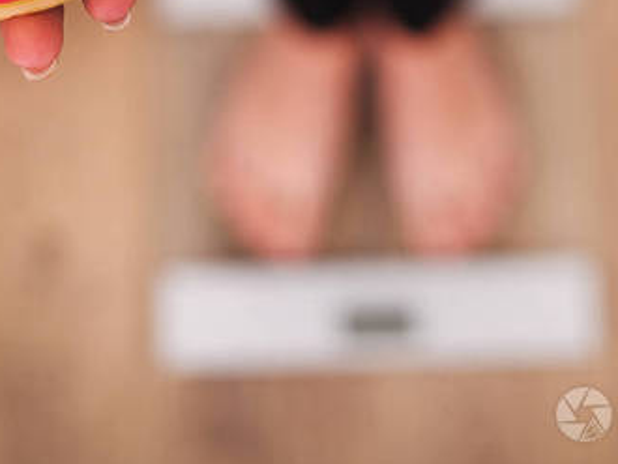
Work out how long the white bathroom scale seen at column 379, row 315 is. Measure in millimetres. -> About 300mm
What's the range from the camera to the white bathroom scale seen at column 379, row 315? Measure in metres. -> About 1.102m
